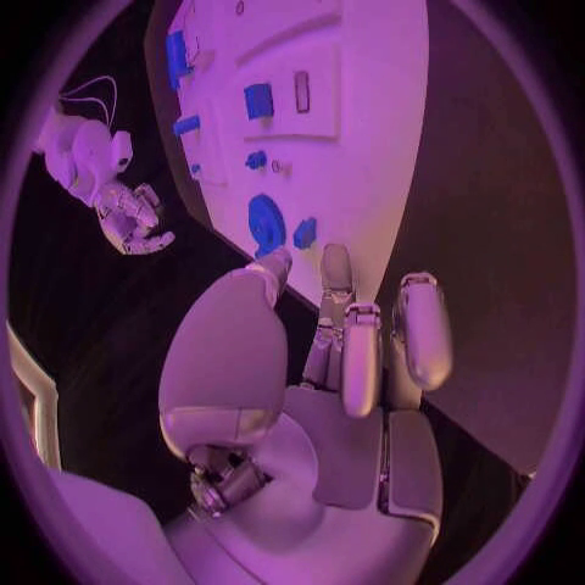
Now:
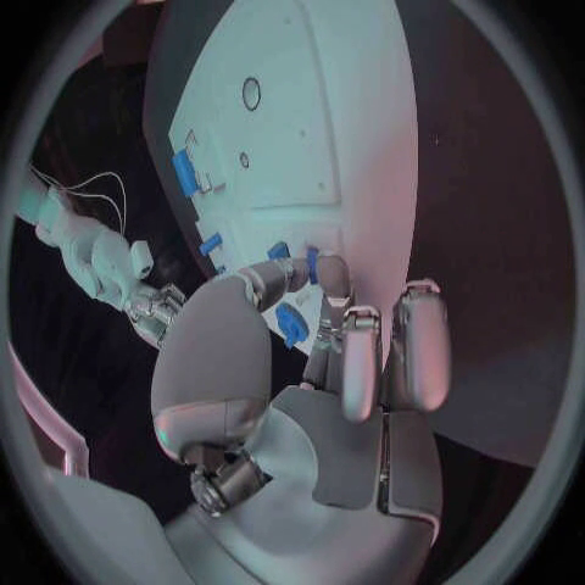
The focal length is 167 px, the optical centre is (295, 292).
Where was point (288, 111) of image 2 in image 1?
out of view
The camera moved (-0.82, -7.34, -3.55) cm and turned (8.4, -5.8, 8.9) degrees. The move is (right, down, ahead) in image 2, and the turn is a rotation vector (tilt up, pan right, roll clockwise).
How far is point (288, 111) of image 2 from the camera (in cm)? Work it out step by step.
Match in image 1: out of view, so can't triangulate
Depth ~ 9.9 cm
